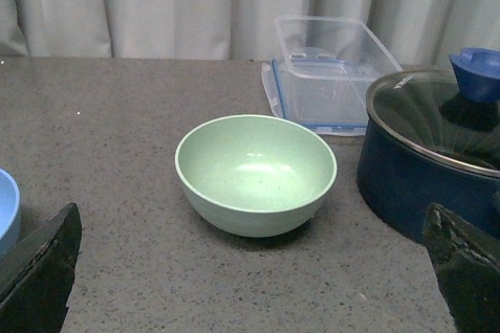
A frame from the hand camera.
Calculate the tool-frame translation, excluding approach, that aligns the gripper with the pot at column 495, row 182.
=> 192 mm right, then 114 mm down.
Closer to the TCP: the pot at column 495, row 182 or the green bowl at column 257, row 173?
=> The pot.
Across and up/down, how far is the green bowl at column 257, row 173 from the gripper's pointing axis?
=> 38 mm right, then 185 mm down.
